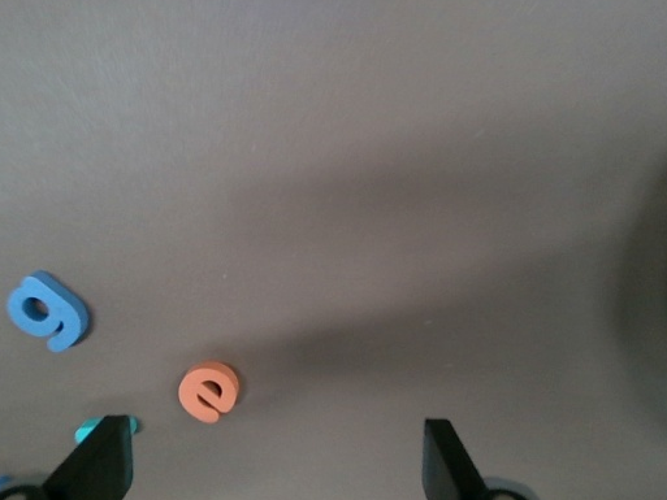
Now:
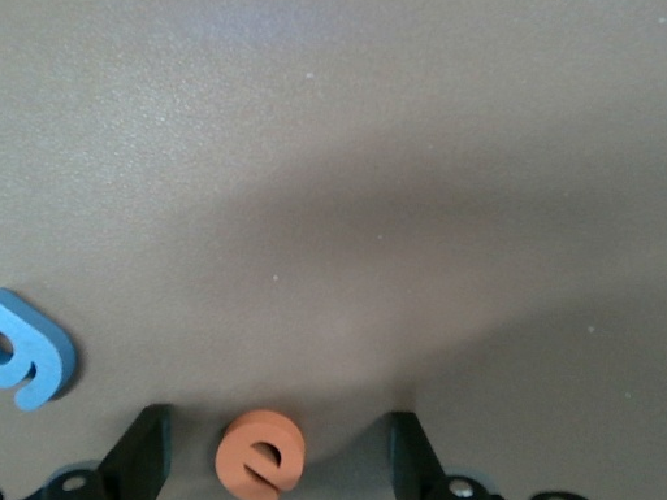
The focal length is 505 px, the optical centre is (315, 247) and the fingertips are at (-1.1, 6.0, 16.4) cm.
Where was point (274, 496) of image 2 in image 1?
[217, 416]
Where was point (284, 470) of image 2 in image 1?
[223, 399]
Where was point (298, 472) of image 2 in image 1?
[232, 401]
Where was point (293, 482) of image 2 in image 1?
[229, 407]
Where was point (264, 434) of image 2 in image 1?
[211, 376]
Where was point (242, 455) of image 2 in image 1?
[196, 388]
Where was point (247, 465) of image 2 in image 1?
[199, 395]
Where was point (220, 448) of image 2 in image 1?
[182, 383]
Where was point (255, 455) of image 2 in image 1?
[204, 388]
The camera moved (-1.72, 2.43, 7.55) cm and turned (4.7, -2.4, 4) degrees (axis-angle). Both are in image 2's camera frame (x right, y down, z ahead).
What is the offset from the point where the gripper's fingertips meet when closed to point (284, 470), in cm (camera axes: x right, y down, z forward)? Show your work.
Match in image 1: (223, 399)
Lens distortion: small
Corrected for the turn = (223, 399) rotated by (-4.7, 2.4, -4) degrees = (255, 450)
Disparity in x = 255 - 284 = -29 px
Pixels from centre = 255 - 315 = -60 px
Depth = (focal length * move right - pixels from centre * move ahead) / disparity = (505 * (-1.72) - (-60) * 7.55) / (-29) = (-868.6 - (-453)) / (-29) = -415.6 / (-29) = 14.3 cm
Right of the camera = (x - centre x) * depth / focal length = (284 - 315) * 14.3 / 505 = -0.9 cm
Down from the camera = (y - centre y) * depth / focal length = (470 - 247) * 14.3 / 505 = 6.3 cm
Offset = (right, down, depth) - fingertips = (-0.9, 6.3, 14.3) - (-1.1, 6.0, 16.4) = (0.2, 0.3, -2.1) cm
Between the fingers? yes
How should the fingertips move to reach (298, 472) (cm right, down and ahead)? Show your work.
Match in image 1: (232, 401)
Lens distortion: small
Corrected for the turn = (232, 401) rotated by (-4.7, 2.4, -4) degrees = (264, 451)
Disparity in x = 264 - 298 = -34 px
Pixels from centre = 264 - 315 = -51 px
Depth = (focal length * move right - pixels from centre * move ahead) / disparity = (505 * (-1.72) - (-51) * 7.55) / (-34) = (-868.6 - (-385.05)) / (-34) = -483.55 / (-34) = 14.2 cm
Right of the camera = (x - centre x) * depth / focal length = (298 - 315) * 14.2 / 505 = -0.5 cm
Down from the camera = (y - centre y) * depth / focal length = (472 - 247) * 14.2 / 505 = 6.3 cm
Offset = (right, down, depth) - fingertips = (-0.5, 6.3, 14.2) - (-1.1, 6.0, 16.4) = (0.6, 0.3, -2.2) cm
Between the fingers? yes
